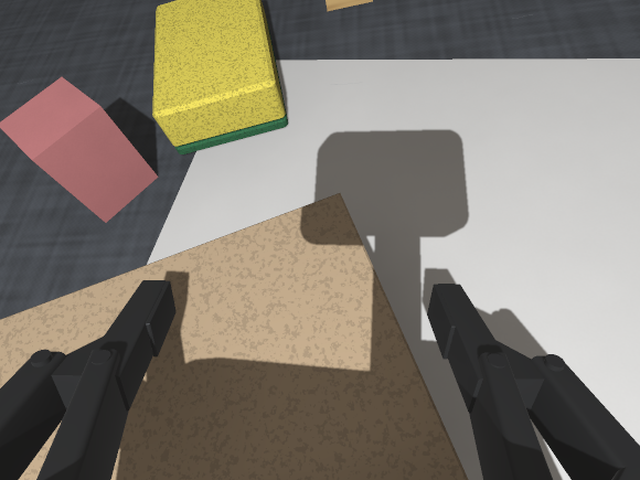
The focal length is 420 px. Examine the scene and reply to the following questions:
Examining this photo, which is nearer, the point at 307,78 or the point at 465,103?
the point at 465,103

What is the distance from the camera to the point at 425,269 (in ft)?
0.58

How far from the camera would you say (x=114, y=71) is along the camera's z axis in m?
0.28

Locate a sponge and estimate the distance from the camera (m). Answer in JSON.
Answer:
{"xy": [215, 68], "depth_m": 0.215}

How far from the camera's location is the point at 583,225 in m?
0.17

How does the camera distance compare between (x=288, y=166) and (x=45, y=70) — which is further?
(x=45, y=70)

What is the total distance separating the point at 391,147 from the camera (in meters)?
0.21

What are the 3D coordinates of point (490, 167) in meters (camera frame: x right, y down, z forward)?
(0.079, -0.034, 0.195)

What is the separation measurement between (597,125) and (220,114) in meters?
0.18

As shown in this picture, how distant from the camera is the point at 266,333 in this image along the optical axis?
13.8 centimetres

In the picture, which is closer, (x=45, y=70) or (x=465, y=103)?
(x=465, y=103)

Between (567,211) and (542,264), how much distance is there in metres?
0.03

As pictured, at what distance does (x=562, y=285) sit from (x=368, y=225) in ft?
0.27

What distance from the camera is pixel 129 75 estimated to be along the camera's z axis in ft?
0.92

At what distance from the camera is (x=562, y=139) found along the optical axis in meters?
0.20

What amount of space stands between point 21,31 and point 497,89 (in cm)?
36.4

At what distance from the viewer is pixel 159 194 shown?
0.22m

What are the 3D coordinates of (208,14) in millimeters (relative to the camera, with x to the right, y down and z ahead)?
(-65, -131, 241)

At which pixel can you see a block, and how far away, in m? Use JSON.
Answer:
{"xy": [80, 148], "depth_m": 0.188}
